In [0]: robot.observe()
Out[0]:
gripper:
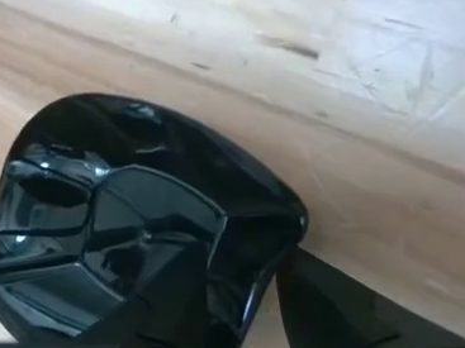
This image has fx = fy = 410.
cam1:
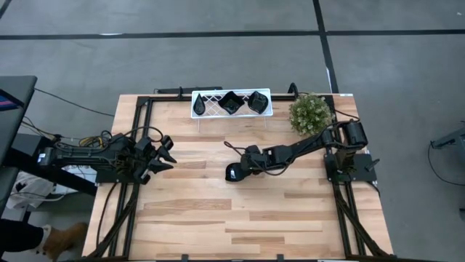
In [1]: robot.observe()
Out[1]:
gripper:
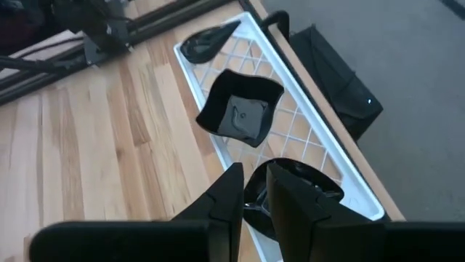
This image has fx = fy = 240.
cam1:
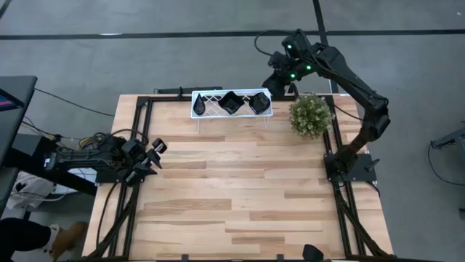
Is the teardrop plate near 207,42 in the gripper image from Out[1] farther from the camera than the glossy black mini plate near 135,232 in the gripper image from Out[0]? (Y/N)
Y
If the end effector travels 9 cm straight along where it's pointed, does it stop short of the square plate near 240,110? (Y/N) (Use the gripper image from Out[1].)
Y
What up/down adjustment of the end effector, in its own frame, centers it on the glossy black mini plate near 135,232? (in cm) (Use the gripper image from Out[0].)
up 0.6 cm
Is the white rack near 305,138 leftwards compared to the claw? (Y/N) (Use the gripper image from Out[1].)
N
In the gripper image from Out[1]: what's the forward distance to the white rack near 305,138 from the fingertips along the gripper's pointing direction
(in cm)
19.0 cm
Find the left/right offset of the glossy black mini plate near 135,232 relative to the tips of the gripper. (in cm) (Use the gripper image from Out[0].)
left 2.9 cm
